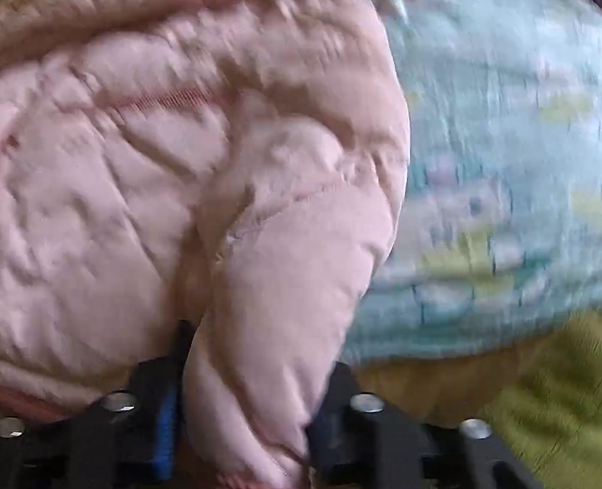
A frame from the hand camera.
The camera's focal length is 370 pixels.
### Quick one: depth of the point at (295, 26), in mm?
about 205 mm

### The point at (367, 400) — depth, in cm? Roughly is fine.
about 8 cm

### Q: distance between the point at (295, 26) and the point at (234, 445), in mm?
about 225 mm

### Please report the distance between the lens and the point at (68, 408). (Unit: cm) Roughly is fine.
about 11 cm

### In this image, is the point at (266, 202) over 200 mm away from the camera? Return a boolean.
false

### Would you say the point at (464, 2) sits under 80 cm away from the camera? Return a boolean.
true

